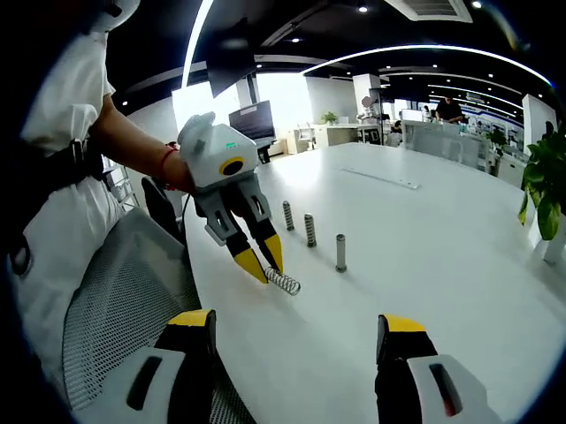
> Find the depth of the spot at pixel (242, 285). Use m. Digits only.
0.27
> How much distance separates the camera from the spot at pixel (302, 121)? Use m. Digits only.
4.60
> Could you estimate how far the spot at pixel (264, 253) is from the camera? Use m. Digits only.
0.23
